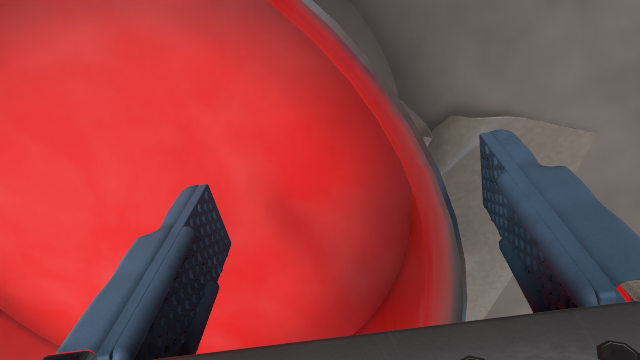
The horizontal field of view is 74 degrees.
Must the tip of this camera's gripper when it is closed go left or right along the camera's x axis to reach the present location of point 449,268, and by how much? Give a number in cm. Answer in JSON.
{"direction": "right", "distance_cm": 3.0}

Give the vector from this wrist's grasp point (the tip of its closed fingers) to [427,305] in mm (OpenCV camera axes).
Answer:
(29, 40, -2)

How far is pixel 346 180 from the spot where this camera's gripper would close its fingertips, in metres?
0.039

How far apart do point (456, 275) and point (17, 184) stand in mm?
207

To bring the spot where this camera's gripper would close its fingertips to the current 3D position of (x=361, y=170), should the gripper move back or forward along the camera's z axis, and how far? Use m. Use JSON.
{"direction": "forward", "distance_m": 0.035}

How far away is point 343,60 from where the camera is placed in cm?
10.5

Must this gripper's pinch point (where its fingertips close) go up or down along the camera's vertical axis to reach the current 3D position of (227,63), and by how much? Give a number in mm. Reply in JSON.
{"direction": "up", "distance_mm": 52}

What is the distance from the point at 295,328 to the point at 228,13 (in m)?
0.167

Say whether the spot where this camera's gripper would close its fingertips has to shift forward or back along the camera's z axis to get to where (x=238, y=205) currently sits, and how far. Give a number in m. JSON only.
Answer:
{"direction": "forward", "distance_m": 0.049}

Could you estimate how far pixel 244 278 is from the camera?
224mm

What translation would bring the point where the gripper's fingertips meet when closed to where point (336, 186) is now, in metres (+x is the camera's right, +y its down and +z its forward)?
(-0.001, -0.002, 0.040)

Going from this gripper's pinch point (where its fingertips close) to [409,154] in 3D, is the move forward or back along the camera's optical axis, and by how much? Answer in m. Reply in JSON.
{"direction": "back", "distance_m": 0.038}

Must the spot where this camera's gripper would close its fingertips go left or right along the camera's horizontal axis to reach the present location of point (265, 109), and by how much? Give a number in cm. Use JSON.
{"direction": "left", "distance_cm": 3.2}

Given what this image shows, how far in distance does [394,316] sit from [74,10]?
188 mm

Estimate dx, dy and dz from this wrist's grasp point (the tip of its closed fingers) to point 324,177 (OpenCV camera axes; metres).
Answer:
(-0.007, -0.006, 0.038)

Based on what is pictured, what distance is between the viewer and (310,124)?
180 millimetres

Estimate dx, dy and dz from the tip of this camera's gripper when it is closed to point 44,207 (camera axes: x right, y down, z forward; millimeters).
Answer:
(-147, 9, 59)

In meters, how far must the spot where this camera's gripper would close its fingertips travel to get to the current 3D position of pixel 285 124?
0.046

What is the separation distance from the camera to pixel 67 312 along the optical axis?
9.76 inches

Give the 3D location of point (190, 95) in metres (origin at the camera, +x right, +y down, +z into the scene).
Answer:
(-0.054, -0.035, 0.178)
